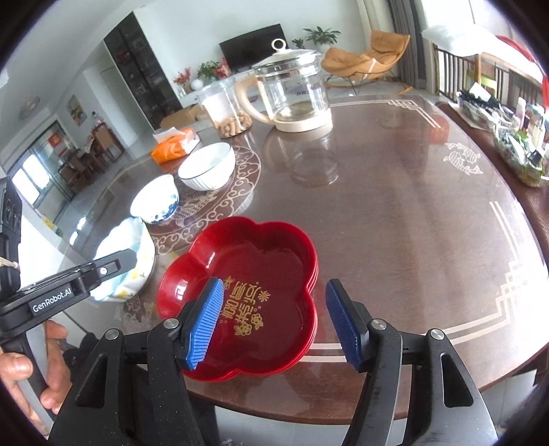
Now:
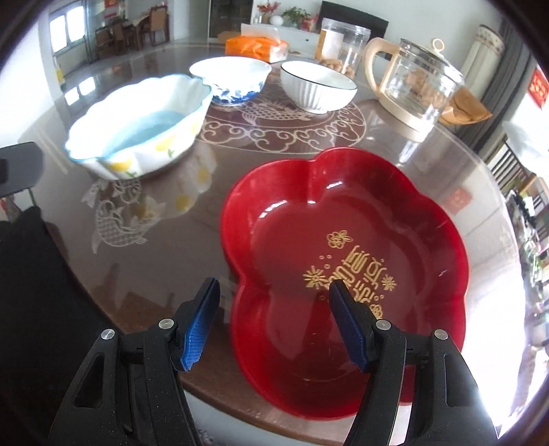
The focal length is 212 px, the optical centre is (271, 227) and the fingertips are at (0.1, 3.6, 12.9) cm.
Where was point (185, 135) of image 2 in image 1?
[144, 262]
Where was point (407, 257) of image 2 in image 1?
[281, 269]
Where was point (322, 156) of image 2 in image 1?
[195, 245]
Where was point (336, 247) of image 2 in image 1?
[225, 289]
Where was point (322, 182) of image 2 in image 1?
[205, 256]
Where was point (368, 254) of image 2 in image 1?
[245, 284]
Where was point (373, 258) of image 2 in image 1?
[250, 284]
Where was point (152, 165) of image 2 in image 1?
[138, 286]
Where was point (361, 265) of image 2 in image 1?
[242, 293]
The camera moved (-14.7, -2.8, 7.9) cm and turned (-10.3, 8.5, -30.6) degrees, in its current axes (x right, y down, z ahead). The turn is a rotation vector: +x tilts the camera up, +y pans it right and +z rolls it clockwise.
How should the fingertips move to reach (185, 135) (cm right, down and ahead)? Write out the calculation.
Match in image 1: (144, 262)
Lens distortion: too large to triangulate
Estimated depth ≈ 16.7 cm
Right of the camera ≈ -7.8 cm
Down from the camera ≈ -8.2 cm
Offset = (right, down, depth) - fingertips = (-7.8, -8.2, 16.7) - (0.1, 3.6, 12.9) = (-7.9, -11.8, 3.8) cm
Between the fingers? no
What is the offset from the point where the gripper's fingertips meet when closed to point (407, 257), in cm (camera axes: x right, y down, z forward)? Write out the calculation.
Match in image 1: (281, 269)
Lens distortion: too large to triangulate
Estimated depth ≈ 14.3 cm
Right of the camera ≈ 10.9 cm
Down from the camera ≈ 2.5 cm
Offset = (right, down, depth) - fingertips = (10.9, 2.5, 14.3) - (0.1, 3.6, 12.9) = (10.8, -1.1, 1.4) cm
Between the fingers? no
